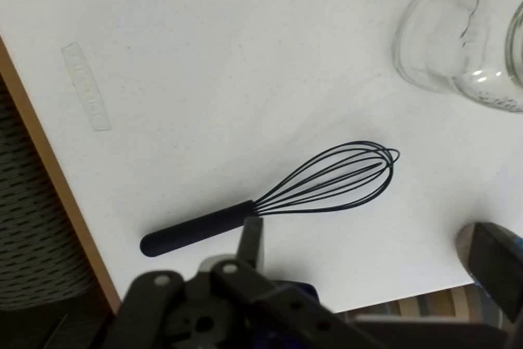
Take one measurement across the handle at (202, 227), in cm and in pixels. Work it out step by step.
Actual size ≈ 12.1 cm
Endpoints: (140, 249), (254, 210)
Apparent size = sqrt((254 - 140)^2 + (249 - 210)^2) = 120 px
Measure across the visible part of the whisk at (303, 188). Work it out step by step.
Actual size ≈ 26.5 cm
Endpoints: (142, 239), (396, 160)
Apparent size = sqrt((396 - 142)^2 + (239 - 160)^2) = 266 px
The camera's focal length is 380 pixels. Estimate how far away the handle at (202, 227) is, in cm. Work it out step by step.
Distance = focal length * actual size / apparent size = 380 * 12.1 / 120 = 38.3 cm
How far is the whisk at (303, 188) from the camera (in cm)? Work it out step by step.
Distance = focal length * actual size / apparent size = 380 * 26.5 / 266 = 37.9 cm
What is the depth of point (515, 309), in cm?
12.8
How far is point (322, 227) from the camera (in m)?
0.404
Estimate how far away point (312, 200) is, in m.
0.392
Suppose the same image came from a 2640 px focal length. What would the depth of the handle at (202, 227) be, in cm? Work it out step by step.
Distance = focal length * actual size / apparent size = 2640 * 12.1 / 120 = 266.2 cm
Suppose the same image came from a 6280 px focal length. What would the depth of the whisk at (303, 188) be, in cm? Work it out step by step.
Distance = focal length * actual size / apparent size = 6280 * 26.5 / 266 = 625.6 cm
